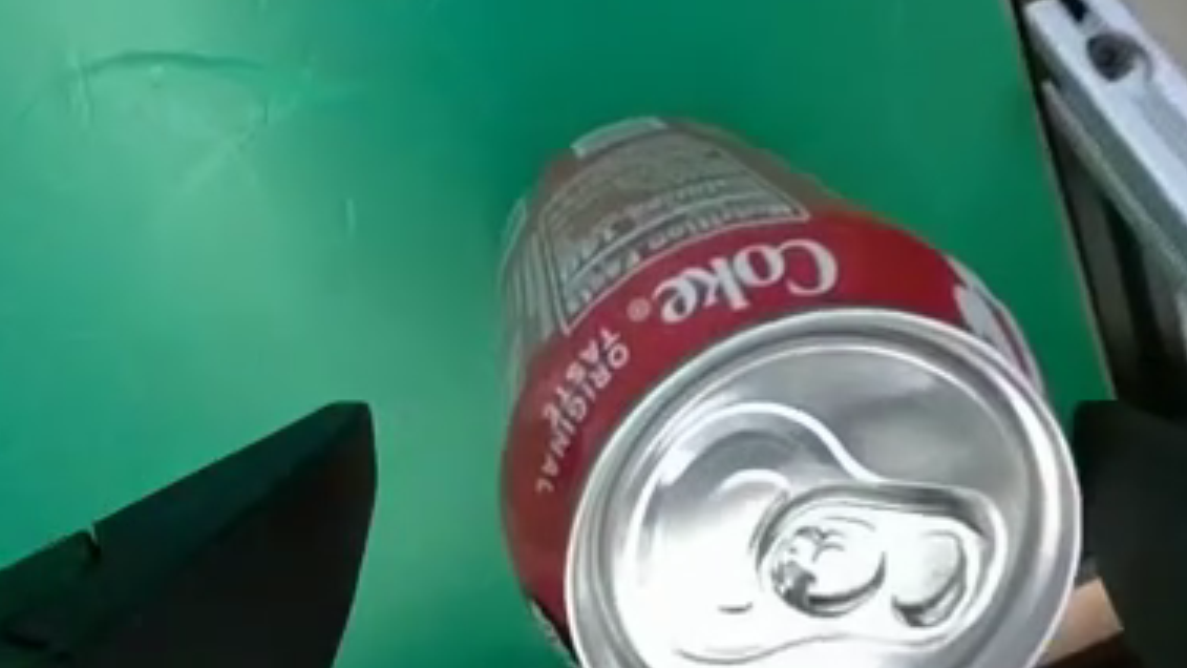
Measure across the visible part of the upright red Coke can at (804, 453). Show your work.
Real size ~ 5.2 cm
Opposite edges: (505, 453), (1065, 453)
Size in the image = 1065 - 505 = 560 px
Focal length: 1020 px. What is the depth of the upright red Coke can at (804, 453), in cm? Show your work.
Depth = focal length * real size / size in the image = 1020 * 5.2 / 560 = 9.5 cm
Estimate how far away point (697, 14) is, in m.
0.20
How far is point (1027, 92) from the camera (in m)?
0.22
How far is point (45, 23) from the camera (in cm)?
17.8
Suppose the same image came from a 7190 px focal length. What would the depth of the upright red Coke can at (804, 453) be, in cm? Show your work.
Depth = focal length * real size / size in the image = 7190 * 5.2 / 560 = 66.8 cm
